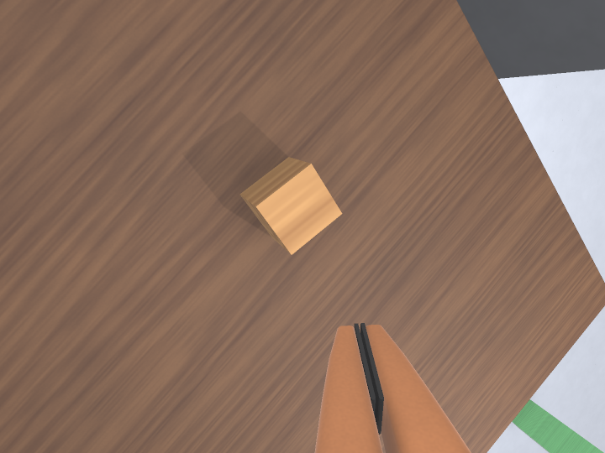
### How far back from the lens is the spot at pixel x=597, y=221? (in cm) Digits only.
137.3

### How far back from the lens is the spot at pixel x=61, y=413? (in cm) Digits only.
20.6

### How far back from the lens is the spot at pixel x=40, y=274? (in cm) Digits only.
18.5

